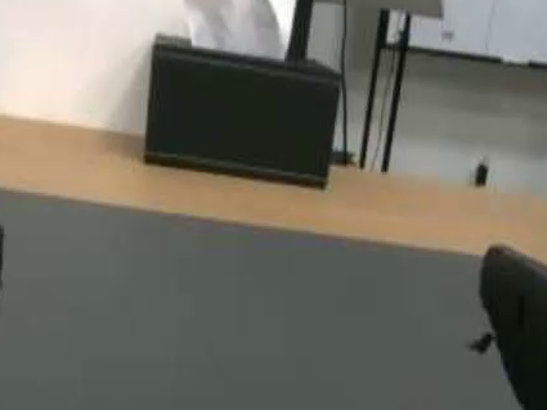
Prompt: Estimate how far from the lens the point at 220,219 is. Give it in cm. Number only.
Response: 55.4

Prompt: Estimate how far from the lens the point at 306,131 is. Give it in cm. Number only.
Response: 69.2

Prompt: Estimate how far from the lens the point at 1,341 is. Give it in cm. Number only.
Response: 30.7

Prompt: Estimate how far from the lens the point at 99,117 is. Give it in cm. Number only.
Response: 77.2

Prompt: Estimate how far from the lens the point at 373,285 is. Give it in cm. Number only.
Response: 47.4

